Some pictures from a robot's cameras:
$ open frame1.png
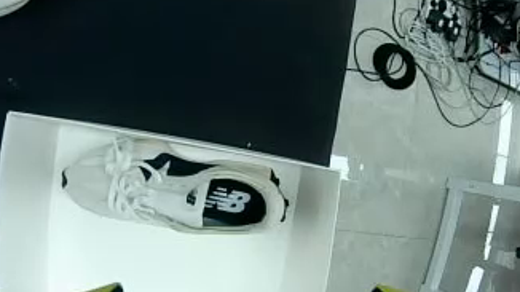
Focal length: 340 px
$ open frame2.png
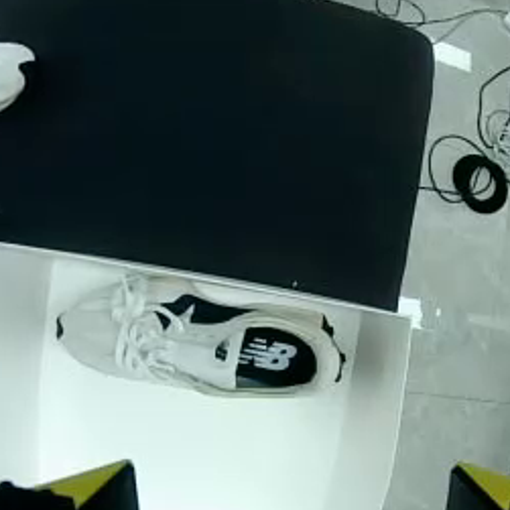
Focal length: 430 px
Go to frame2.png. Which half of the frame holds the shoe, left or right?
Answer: left
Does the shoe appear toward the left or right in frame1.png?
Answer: left
